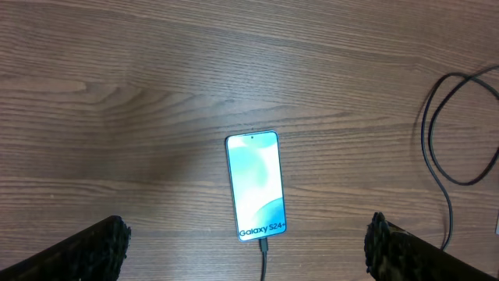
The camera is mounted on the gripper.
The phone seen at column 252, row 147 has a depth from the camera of 36.1cm.
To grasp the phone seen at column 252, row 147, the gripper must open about 7.4cm.
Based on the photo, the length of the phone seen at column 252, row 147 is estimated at 15.7cm.
